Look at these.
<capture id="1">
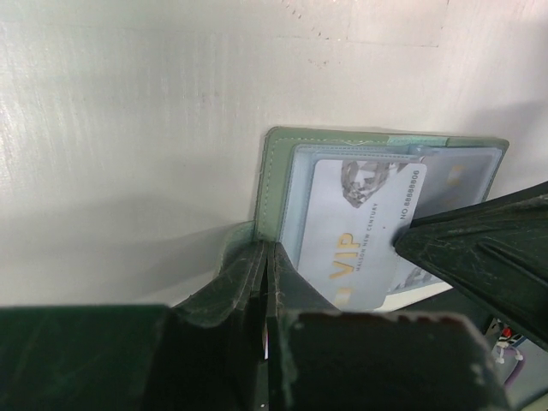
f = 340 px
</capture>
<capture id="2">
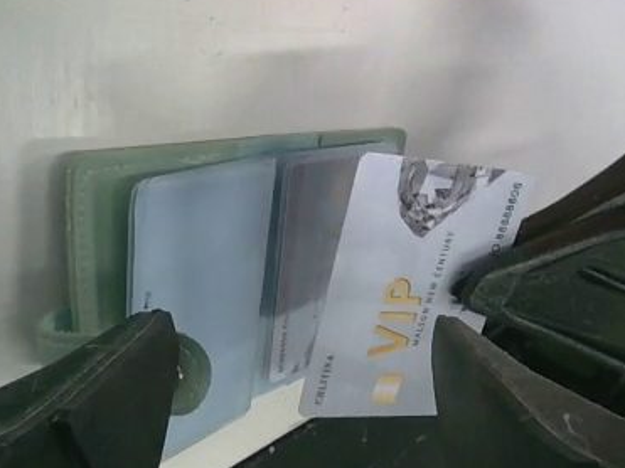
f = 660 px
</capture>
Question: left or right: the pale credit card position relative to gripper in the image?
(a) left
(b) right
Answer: (b) right

